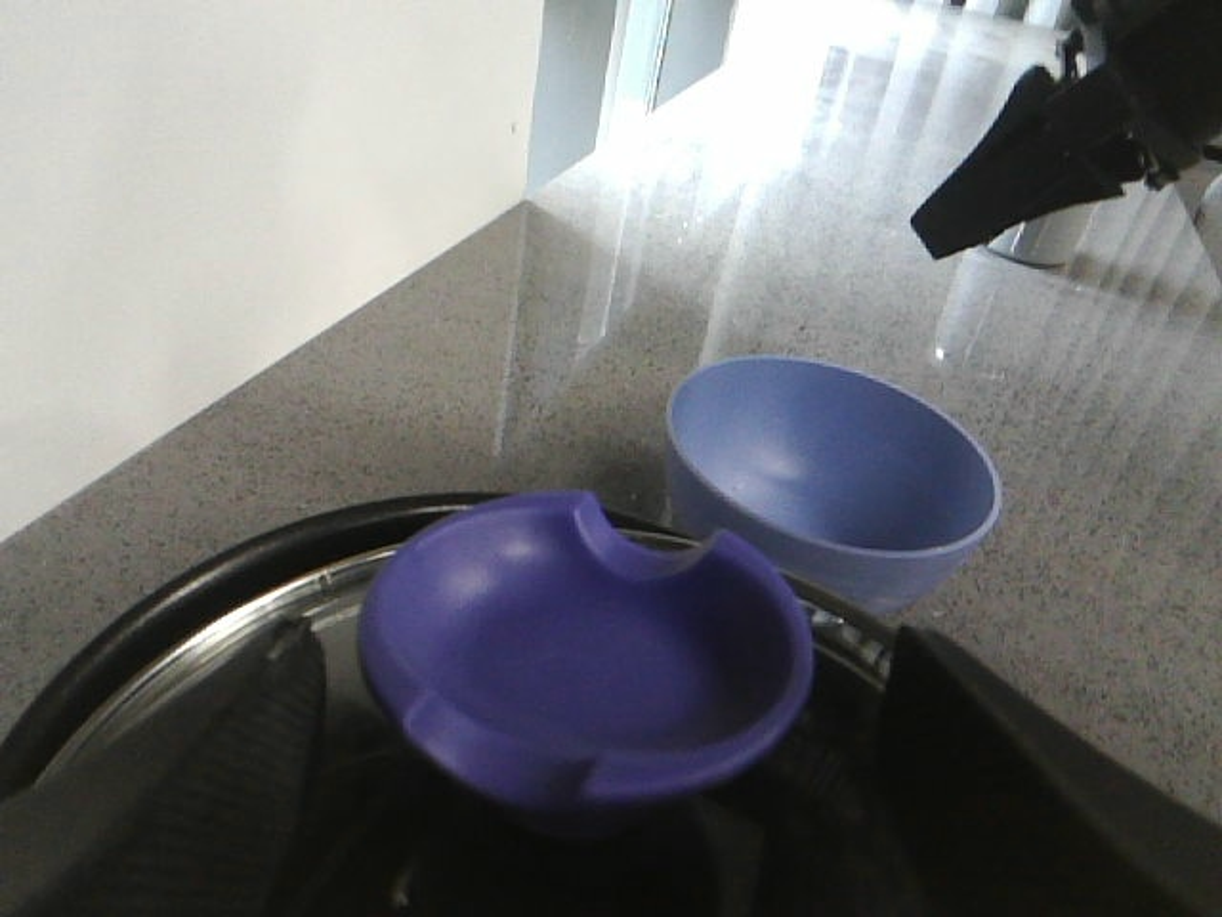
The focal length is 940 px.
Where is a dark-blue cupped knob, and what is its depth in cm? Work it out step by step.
Position in the image: (573, 648)
Opposite edges: (367, 599), (793, 720)
Size in pixels = √((793 - 367)² + (720 - 599)²) = 443 px
Real size ≈ 6.0 cm
Depth = focal length · real size / size in pixels = 940 · 6.0 / 443 = 12.7 cm
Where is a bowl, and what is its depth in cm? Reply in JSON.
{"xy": [842, 469], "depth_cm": 48.9}
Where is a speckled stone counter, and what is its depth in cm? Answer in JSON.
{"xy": [400, 363], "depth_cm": 53.0}
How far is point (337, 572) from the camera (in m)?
0.194
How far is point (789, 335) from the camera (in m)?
0.649
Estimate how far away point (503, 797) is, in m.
0.114
